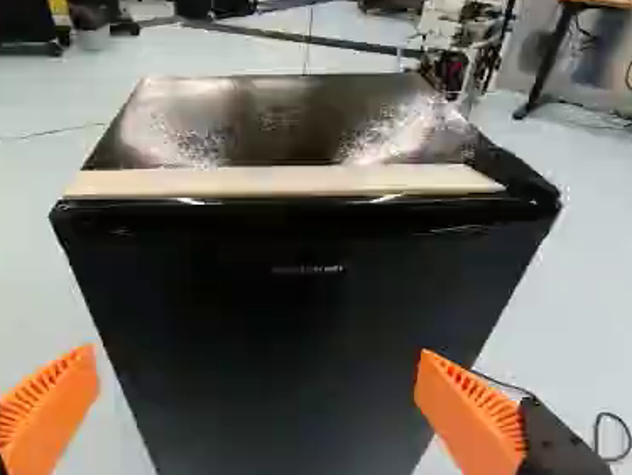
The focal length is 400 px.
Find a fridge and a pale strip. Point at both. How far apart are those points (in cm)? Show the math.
Fridge: pixel (269, 303), depth ≈ 44.4 cm
Pale strip: pixel (279, 183), depth ≈ 41.0 cm
Difference across the image ≈ 12.5 cm
Depth difference = 44.4 - 41.0 = 3.4 cm
Total distance = √(difference across the image² + depth difference²) = √(12.5² + 3.4²) = 13.0 cm
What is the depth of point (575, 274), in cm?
155.0
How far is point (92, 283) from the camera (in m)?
0.422
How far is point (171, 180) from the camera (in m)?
0.417
